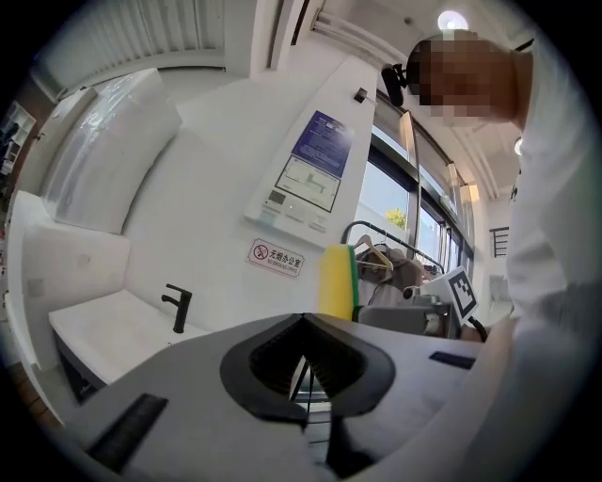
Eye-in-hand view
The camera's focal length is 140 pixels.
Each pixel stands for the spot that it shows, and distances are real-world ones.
1. How distant is the spot at (309, 282) from the spot at (273, 302)?
Roughly 204 mm.
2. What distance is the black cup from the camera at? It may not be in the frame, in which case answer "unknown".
unknown
3. What's the z-distance of the sponge from the camera? It may not be in the frame, in which case answer "unknown".
Roughly 145 mm.
4. Estimate depth: the spot at (239, 293).
Roughly 607 mm.
